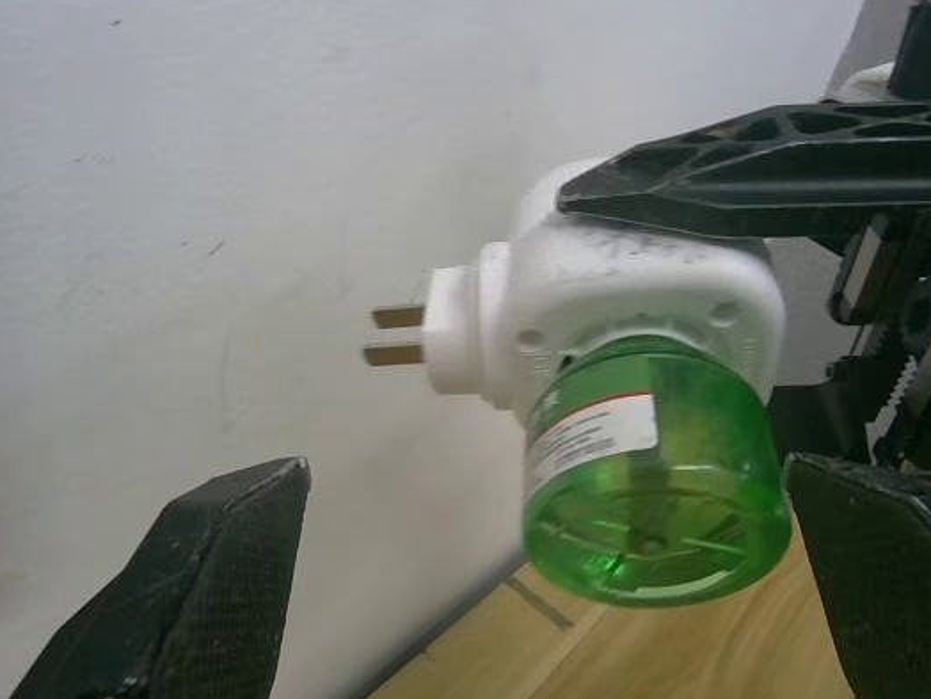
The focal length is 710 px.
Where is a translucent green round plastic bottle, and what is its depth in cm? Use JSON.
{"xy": [656, 507], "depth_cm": 10.4}
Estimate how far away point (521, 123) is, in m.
0.238
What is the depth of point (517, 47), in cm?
22.2
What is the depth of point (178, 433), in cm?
18.0
